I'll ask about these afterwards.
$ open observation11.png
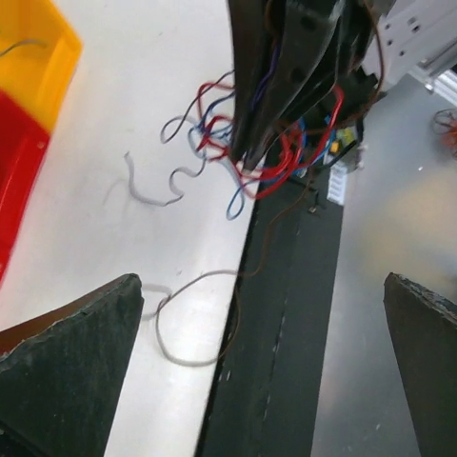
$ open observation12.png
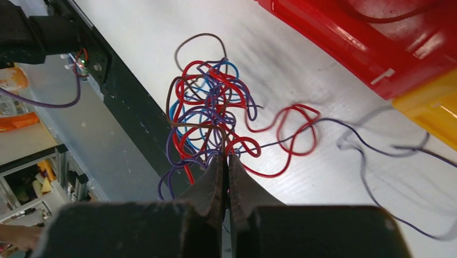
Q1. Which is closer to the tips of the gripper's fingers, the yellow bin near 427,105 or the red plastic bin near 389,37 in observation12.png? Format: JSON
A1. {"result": "yellow bin"}

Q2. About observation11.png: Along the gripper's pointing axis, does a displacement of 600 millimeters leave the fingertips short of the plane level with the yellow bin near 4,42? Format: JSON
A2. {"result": false}

